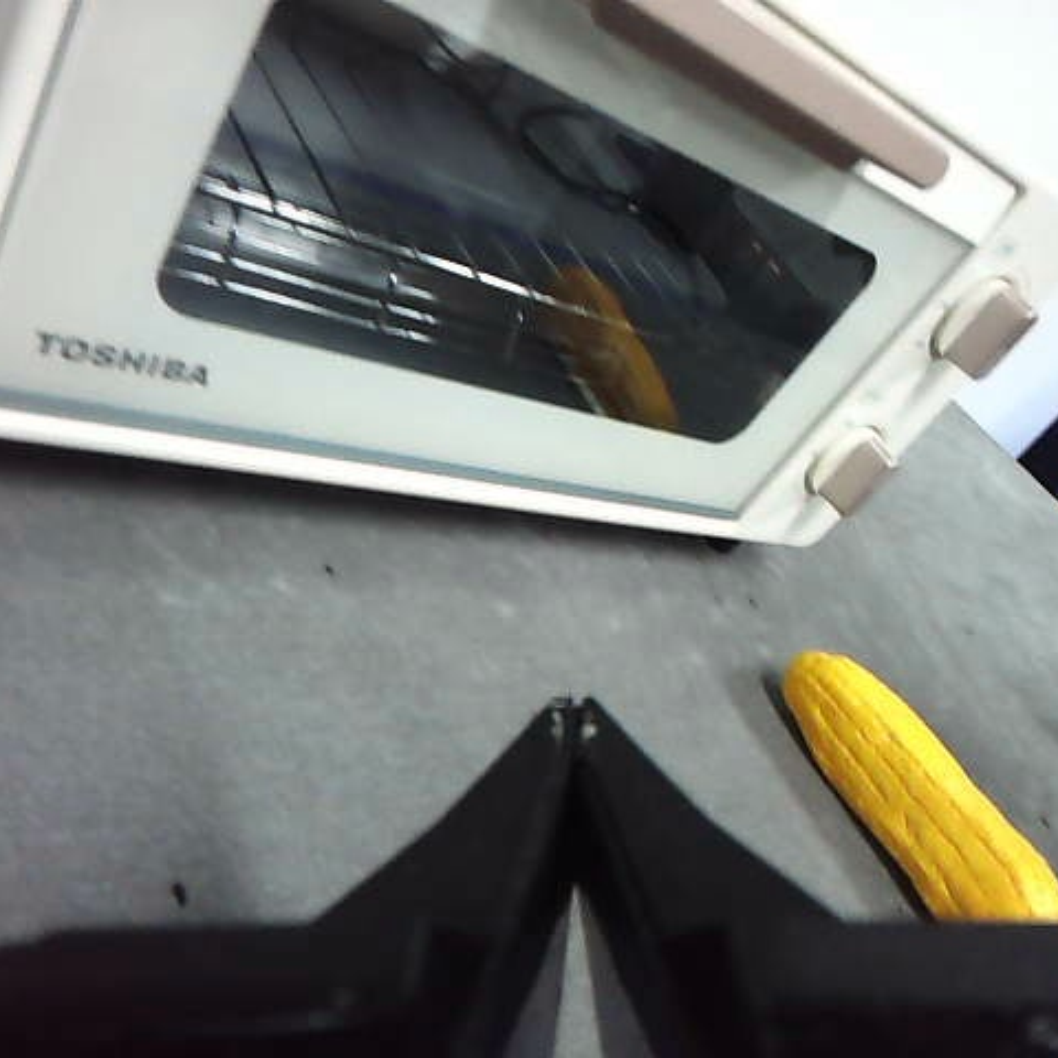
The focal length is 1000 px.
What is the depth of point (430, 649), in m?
0.309
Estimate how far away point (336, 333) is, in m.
0.263
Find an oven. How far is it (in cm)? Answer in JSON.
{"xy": [93, 219], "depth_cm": 21.6}
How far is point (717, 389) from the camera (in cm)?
35.0
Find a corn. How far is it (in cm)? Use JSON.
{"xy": [920, 783], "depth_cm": 35.4}
